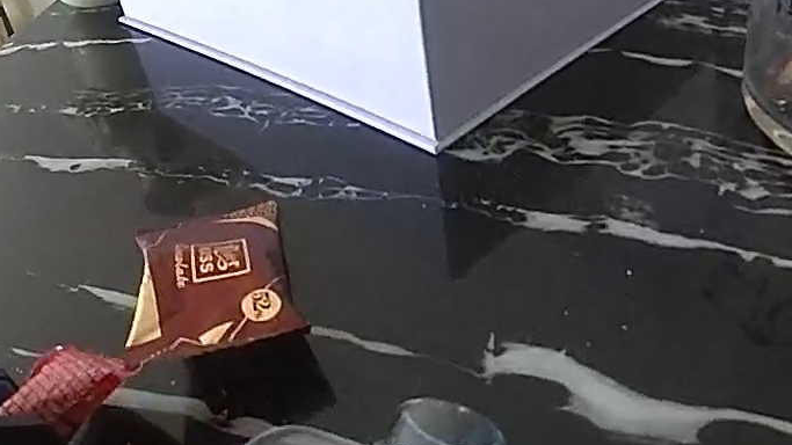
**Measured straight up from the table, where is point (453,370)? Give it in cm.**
It's 0cm up.

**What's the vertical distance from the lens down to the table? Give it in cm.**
It's 13cm up.

